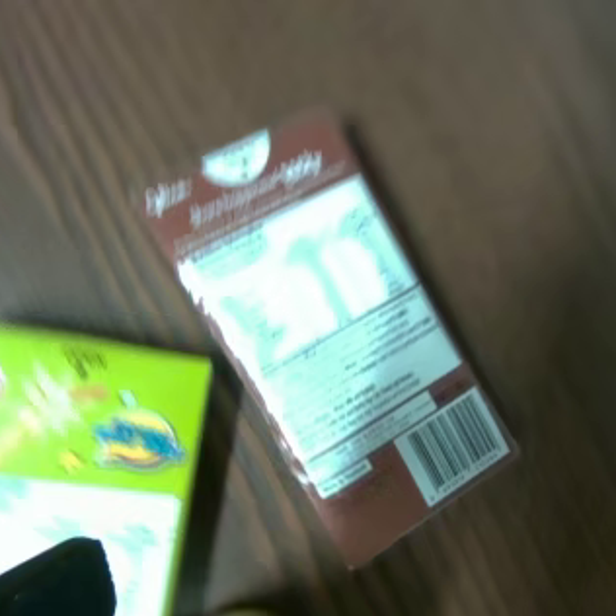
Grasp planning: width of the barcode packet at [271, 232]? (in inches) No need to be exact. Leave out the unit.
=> 3
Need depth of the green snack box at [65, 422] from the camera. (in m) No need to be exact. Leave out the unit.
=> 0.20
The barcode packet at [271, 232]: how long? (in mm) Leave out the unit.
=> 148
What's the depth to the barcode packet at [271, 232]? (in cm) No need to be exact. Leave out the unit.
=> 22
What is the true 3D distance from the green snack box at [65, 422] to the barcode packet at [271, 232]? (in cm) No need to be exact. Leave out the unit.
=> 9
